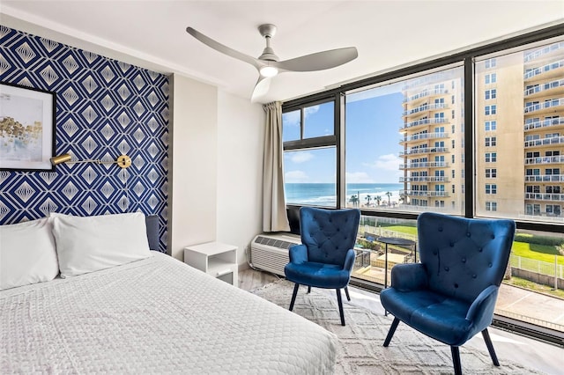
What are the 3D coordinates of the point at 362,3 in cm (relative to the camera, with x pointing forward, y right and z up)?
(185, 55, 126)

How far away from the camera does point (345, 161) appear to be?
11.7ft

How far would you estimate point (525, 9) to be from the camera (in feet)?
6.22

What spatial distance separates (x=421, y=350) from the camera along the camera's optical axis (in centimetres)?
205

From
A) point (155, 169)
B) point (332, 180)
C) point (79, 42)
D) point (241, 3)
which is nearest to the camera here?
point (241, 3)

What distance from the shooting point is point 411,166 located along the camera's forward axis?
300 centimetres

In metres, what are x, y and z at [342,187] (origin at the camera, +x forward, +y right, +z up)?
(3.55, 0.79, -0.01)

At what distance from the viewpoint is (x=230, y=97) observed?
12.2 feet

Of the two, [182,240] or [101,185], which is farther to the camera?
[182,240]

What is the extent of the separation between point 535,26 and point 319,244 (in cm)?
261

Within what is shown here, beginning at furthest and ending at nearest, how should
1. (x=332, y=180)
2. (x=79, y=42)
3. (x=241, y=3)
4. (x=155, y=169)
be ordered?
(x=332, y=180) → (x=155, y=169) → (x=79, y=42) → (x=241, y=3)

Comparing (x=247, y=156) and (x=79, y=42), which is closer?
(x=79, y=42)

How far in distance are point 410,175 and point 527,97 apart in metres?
1.16

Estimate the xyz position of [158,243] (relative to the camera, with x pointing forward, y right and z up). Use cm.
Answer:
(277, -127, -57)

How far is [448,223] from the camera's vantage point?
2.21 meters

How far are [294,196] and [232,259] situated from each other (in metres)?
1.47

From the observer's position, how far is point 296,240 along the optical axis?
3680 millimetres

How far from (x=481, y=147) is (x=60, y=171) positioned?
12.4 ft

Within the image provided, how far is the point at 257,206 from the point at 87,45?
105 inches

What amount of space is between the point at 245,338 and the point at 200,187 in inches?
88.8

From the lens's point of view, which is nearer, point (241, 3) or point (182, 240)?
point (241, 3)

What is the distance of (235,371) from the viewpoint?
3.30 ft

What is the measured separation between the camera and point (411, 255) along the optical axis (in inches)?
118
